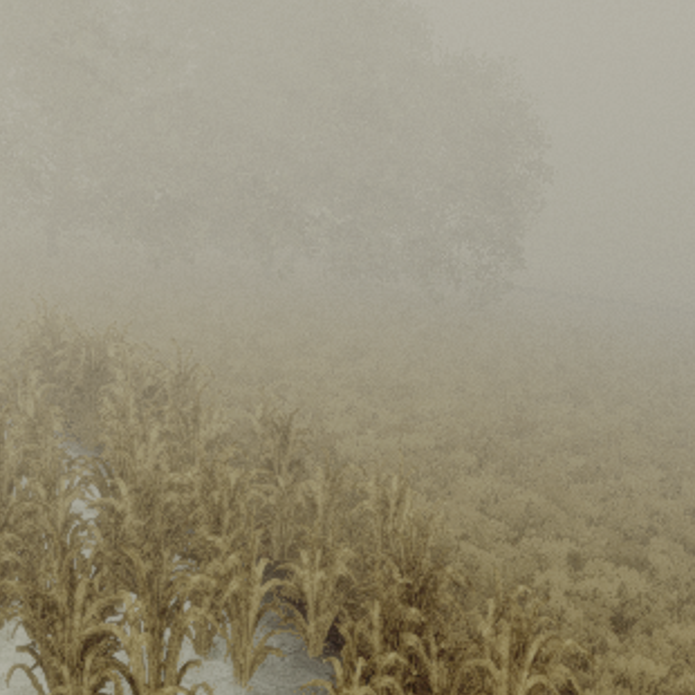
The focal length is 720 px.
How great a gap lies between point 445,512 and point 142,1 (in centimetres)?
2675

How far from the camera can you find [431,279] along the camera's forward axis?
32.6m

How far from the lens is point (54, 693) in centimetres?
588

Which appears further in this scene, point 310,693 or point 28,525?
point 28,525

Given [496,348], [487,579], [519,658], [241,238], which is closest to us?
[519,658]

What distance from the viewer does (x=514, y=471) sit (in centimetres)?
1429

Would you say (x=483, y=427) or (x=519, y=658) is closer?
(x=519, y=658)

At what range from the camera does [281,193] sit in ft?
97.6

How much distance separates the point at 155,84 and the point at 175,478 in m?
28.4

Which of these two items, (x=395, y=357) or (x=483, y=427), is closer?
(x=483, y=427)

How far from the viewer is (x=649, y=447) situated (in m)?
16.8

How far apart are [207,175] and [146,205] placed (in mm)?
3411

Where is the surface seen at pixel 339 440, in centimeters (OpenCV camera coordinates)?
(-10, 177, 1330)

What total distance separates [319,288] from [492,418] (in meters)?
21.7

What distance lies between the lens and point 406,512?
8.29 metres

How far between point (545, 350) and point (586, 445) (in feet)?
38.6

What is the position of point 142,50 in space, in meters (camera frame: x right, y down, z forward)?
(-6.74, -9.82, 25.23)

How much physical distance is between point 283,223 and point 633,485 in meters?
20.3

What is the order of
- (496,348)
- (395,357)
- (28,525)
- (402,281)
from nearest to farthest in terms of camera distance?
(28,525) < (395,357) < (496,348) < (402,281)

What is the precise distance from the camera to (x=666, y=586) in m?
9.63

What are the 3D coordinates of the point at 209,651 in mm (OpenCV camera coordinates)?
(-1499, 3375, 7820)
